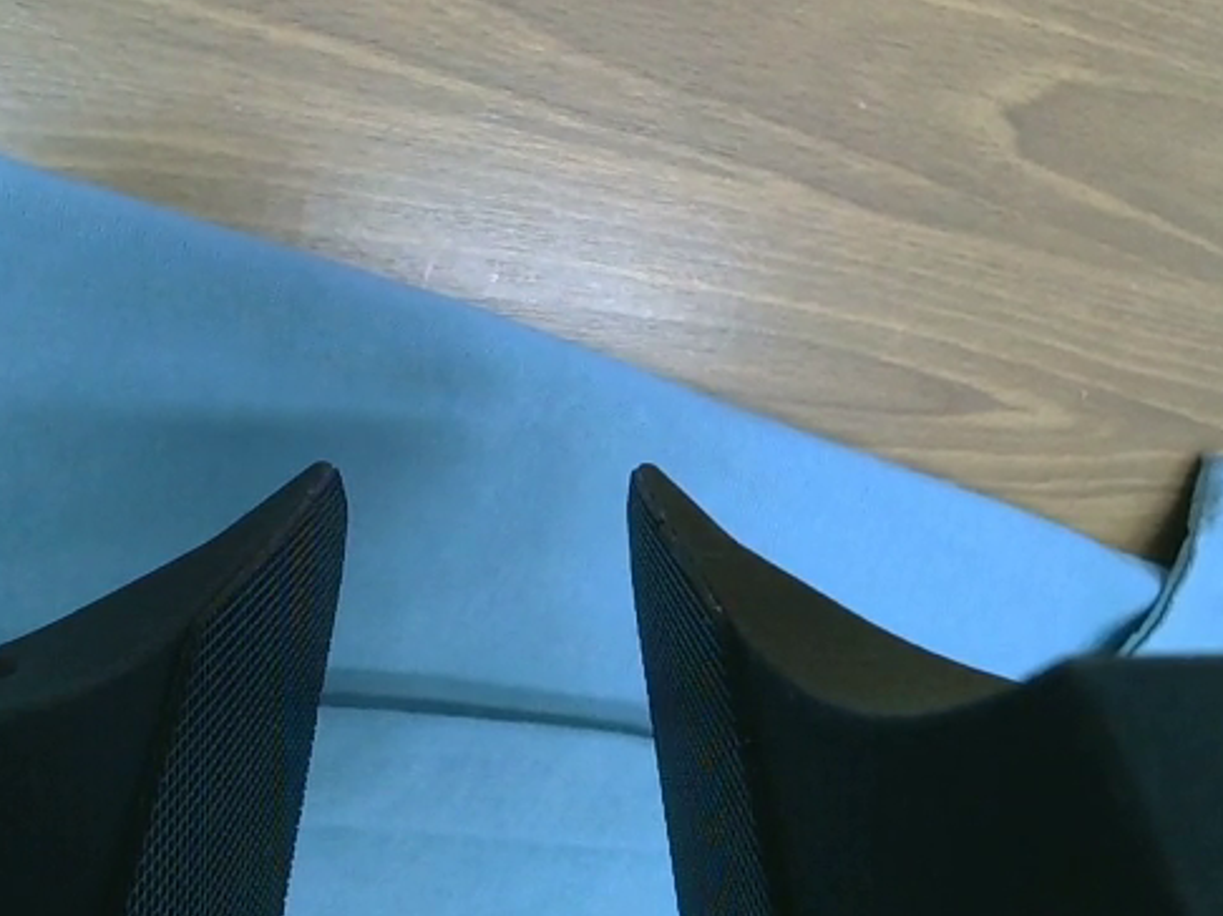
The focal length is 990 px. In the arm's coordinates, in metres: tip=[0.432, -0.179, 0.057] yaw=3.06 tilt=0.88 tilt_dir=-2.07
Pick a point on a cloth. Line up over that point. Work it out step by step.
Cloth: at (89, 429)
Where the gripper would land: (408, 452)
Gap right in the picture ≈ -0.053 m
Gap up in the picture ≈ 0.008 m
Picture right, in the arm's axes = (cos(yaw), sin(yaw)) = (cos(3.06), sin(3.06)) = (-0.997, 0.082)
Picture up, in the arm's axes = (-sin(yaw), cos(yaw)) = (-0.082, -0.997)
Move = gap right × picture right + gap up × picture up = -0.053 × (-0.997, 0.082) + 0.008 × (-0.082, -0.997) = (0.052, -0.012) m
Goal = tip + move = (0.432, -0.179) + (0.052, -0.012) = (0.484, -0.191) m
Distance to move = √(0.052² + (-0.012)²) = 0.053 m
Lined up before moving (within 0.02 m)? 0.053 ≥ 0.02, so no
